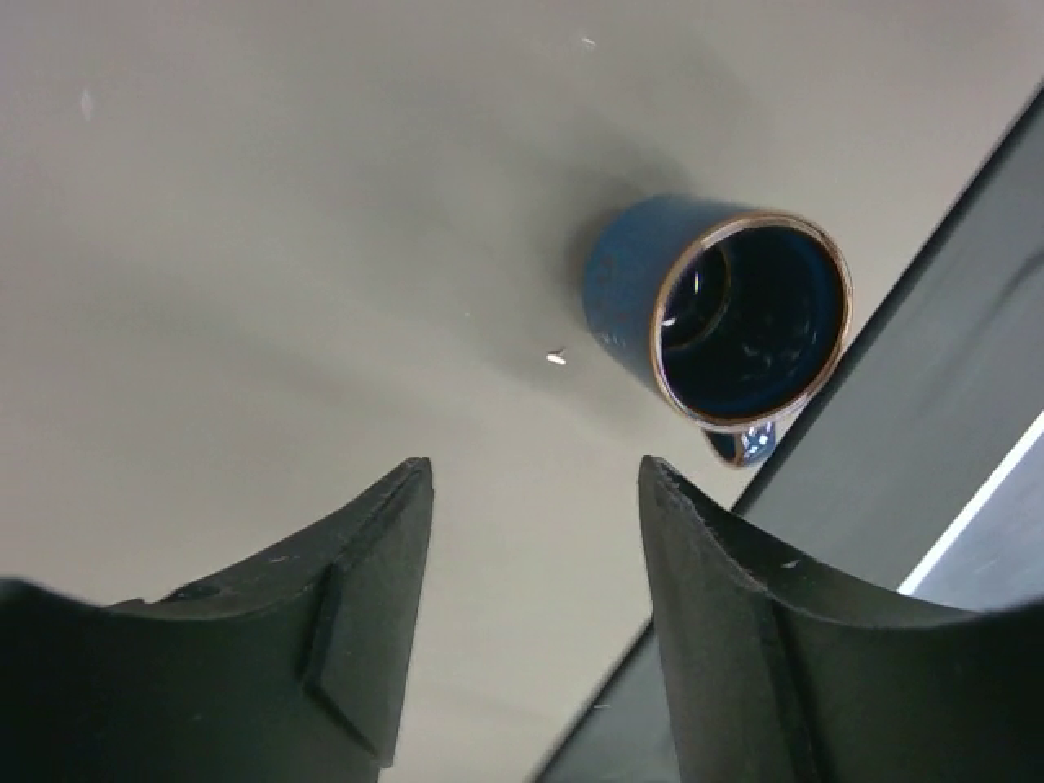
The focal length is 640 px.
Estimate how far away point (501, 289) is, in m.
0.24
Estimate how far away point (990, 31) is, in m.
0.25
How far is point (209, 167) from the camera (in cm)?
19.9
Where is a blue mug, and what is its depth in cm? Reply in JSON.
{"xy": [720, 300], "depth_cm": 24.2}
